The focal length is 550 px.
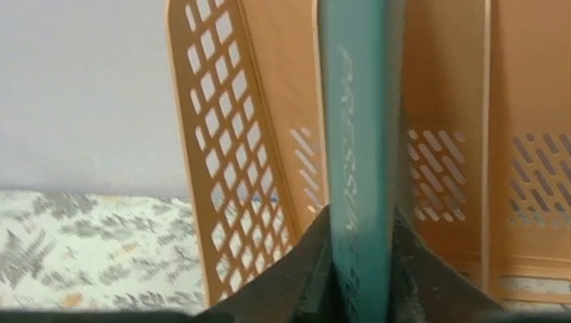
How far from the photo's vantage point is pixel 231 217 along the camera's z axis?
38.6 cm

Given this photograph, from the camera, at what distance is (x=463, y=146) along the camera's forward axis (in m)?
0.377

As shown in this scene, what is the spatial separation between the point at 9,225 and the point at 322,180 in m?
0.383

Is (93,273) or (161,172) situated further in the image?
(161,172)

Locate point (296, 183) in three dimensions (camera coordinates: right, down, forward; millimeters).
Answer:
(11, 17, 436)

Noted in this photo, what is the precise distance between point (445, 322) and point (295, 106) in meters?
0.333

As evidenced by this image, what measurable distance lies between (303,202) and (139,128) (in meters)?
0.214

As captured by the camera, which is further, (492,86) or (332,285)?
(492,86)

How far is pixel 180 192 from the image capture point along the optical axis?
615mm

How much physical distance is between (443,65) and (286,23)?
0.106 meters

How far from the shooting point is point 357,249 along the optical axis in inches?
3.79

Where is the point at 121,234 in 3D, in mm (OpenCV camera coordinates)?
(-160, 73, 581)

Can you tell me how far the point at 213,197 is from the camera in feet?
1.204

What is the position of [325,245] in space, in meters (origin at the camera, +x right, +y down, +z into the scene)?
(0.008, 0.017, 0.110)

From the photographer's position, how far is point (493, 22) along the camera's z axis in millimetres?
315

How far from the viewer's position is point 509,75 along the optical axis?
1.092 feet

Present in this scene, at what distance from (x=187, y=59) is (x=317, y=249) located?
0.222 m

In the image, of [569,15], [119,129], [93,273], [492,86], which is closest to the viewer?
[569,15]

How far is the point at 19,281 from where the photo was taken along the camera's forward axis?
1.826 feet

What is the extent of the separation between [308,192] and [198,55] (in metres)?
0.160

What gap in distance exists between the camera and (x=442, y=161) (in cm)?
39.0

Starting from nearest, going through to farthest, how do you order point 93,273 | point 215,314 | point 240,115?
point 215,314 → point 240,115 → point 93,273

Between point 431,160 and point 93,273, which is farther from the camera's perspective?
point 93,273
